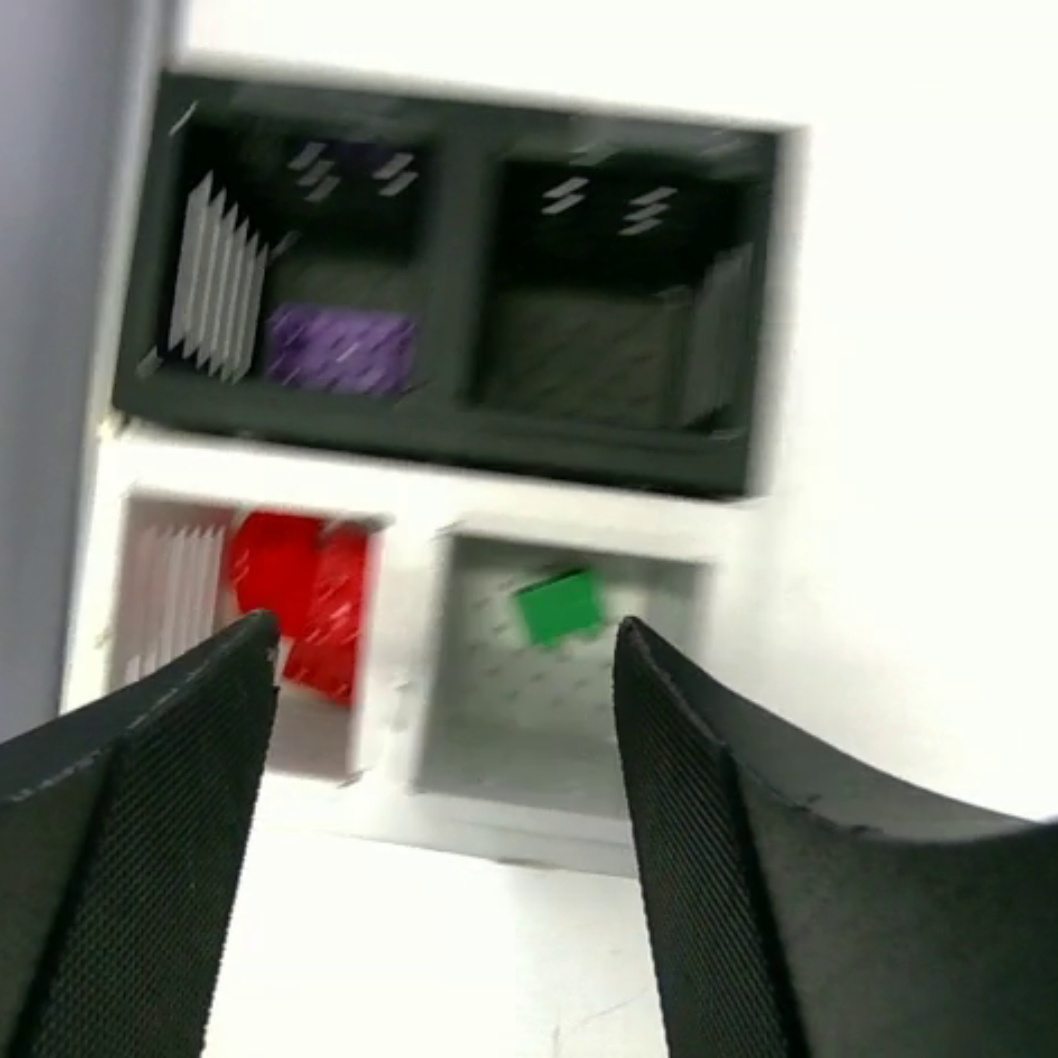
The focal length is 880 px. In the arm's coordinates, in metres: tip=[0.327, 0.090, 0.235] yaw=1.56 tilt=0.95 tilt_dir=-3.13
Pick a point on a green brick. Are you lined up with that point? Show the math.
Green brick: pixel (561, 608)
Where the gripper would land, going straight down: (484, 602)
Offset right in the image ≈ 0.029 m
Offset up in the image ≈ -0.002 m
Image right, in the arm's axes = (cos(yaw), sin(yaw)) = (cos(1.56), sin(1.56)) = (0.011, 1.000)
Image up, in the arm's axes = (-sin(yaw), cos(yaw)) = (-1.000, 0.011)
Move = offset right · image right + offset up · image up = 0.029 · (0.011, 1.000) + (-0.002) · (-1.000, 0.011) = (0.002, 0.029) m
New position = tip + move = (0.327, 0.090) + (0.002, 0.029) = (0.329, 0.119) m
Distance to move = √(0.002² + 0.029²) = 0.029 m
Lined up (within 0.02 m)? 0.029 ≥ 0.02, so no
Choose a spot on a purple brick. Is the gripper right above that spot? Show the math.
Purple brick: pixel (328, 350)
Where the gripper would land, going straight down: (484, 602)
Offset right in the image ≈ -0.060 m
Offset up in the image ≈ 0.096 m
Image right, in the arm's axes = (cos(yaw), sin(yaw)) = (cos(1.56), sin(1.56)) = (0.011, 1.000)
Image up, in the arm's axes = (-sin(yaw), cos(yaw)) = (-1.000, 0.011)
Move = offset right · image right + offset up · image up = -0.060 · (0.011, 1.000) + 0.096 · (-1.000, 0.011) = (-0.097, -0.059) m
New position = tip + move = (0.327, 0.090) + (-0.097, -0.059) = (0.230, 0.031) m
Distance to move = √((-0.097)² + (-0.059)²) = 0.114 m
Lined up (within 0.02 m)? 0.114 ≥ 0.02, so no
